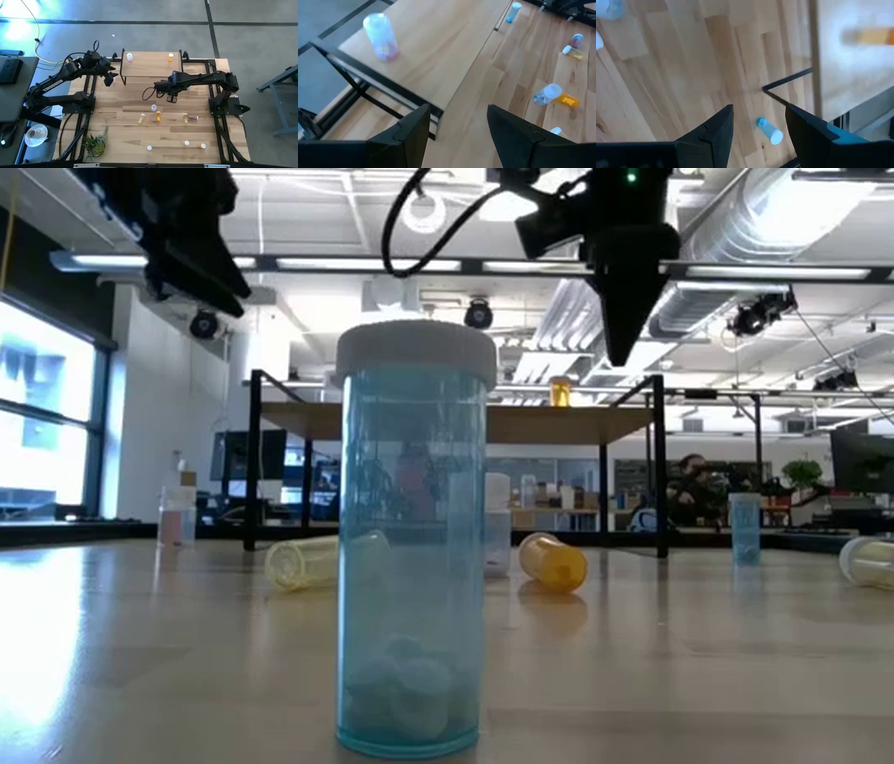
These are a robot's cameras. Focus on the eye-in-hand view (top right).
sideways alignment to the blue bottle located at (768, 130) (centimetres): right: 2.8
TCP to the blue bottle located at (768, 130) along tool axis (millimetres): 136
